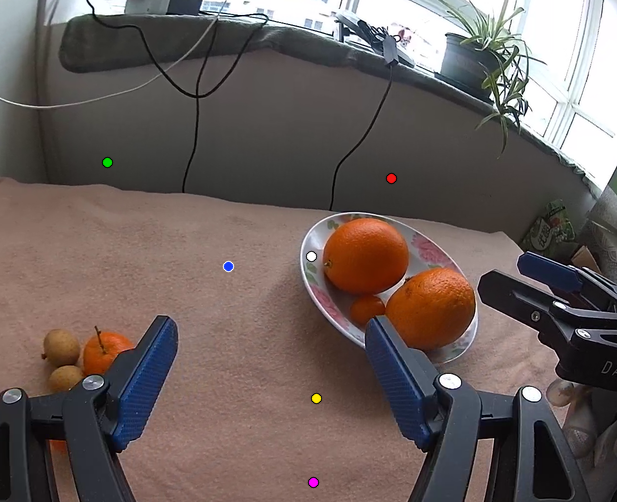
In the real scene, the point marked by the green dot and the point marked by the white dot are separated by 36.6 cm, point to point.
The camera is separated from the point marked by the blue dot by 26.0 cm.
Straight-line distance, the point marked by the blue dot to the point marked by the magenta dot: 18.5 cm.
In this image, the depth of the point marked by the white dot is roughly 26.1 cm.
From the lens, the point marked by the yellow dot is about 19.3 cm away.
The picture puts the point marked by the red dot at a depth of 52.8 cm.
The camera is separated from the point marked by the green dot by 38.9 cm.
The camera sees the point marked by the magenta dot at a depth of 14.5 cm.
